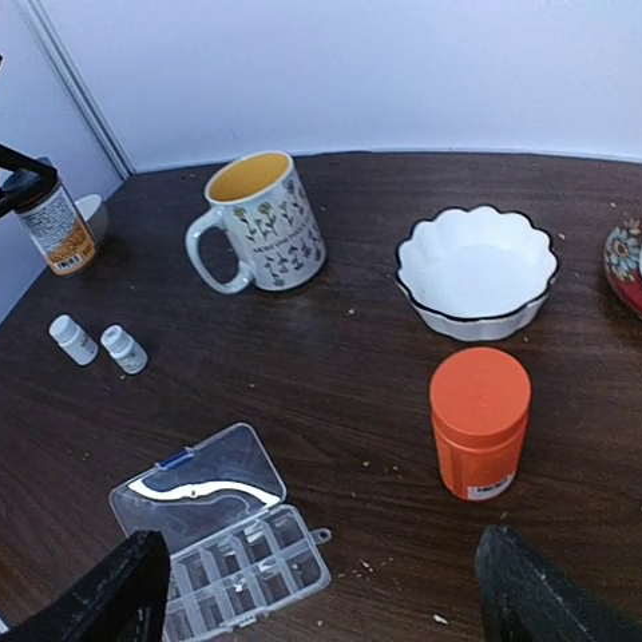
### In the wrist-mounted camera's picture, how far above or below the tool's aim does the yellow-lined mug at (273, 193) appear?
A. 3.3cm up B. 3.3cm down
A. 3.3cm up

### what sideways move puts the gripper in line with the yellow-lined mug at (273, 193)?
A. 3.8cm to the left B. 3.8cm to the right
A. 3.8cm to the left

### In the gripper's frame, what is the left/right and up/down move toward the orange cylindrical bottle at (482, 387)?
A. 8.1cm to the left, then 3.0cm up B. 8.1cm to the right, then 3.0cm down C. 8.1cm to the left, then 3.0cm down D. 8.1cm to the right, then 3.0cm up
B. 8.1cm to the right, then 3.0cm down

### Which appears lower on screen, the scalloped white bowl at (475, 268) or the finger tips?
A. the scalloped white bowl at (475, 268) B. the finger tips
B. the finger tips

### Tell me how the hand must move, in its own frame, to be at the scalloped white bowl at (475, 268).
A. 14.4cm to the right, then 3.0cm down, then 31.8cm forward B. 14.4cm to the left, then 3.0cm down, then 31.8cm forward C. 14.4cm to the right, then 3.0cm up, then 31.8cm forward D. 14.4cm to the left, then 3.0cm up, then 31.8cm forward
A. 14.4cm to the right, then 3.0cm down, then 31.8cm forward

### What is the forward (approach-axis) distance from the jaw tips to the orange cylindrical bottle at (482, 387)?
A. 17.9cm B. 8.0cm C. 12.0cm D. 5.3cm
C. 12.0cm

